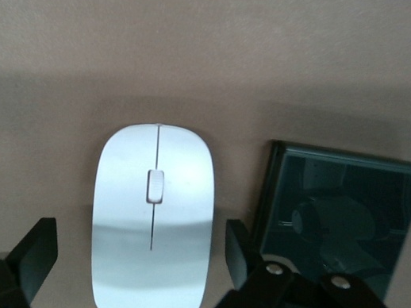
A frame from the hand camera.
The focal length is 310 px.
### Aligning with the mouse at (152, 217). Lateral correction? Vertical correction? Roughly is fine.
Right by 7mm and up by 20mm

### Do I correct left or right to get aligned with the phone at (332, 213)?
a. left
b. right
b

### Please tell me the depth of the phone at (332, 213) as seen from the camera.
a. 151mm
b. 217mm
a

